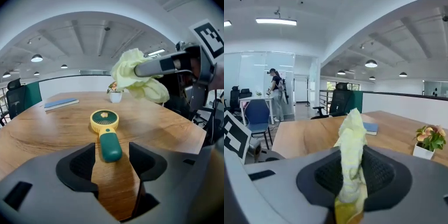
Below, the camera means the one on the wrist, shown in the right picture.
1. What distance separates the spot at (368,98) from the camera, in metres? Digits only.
1.20
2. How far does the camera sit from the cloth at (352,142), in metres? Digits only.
0.09
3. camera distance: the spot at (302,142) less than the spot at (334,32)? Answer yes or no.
yes
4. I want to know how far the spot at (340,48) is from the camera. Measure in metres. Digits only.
2.19
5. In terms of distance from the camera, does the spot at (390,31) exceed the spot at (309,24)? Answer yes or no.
no
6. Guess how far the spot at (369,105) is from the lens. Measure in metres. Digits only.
1.21
